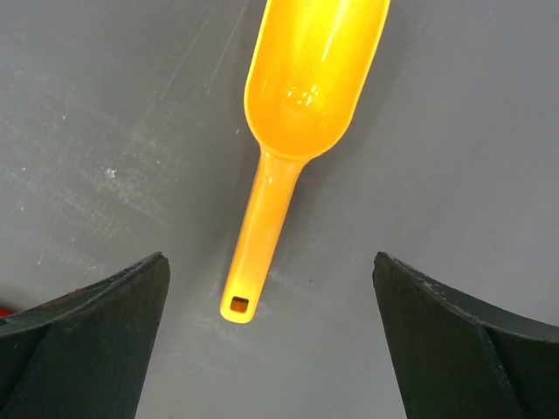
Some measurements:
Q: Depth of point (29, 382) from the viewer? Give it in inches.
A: 2.6 inches
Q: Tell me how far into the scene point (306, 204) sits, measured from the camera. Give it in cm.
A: 23.3 centimeters
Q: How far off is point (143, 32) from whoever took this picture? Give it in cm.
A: 19.7 centimeters
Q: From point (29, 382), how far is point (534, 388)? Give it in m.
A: 0.095 meters
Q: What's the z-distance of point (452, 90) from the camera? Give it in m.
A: 0.236 meters
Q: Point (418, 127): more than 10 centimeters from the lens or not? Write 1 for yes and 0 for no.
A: 1
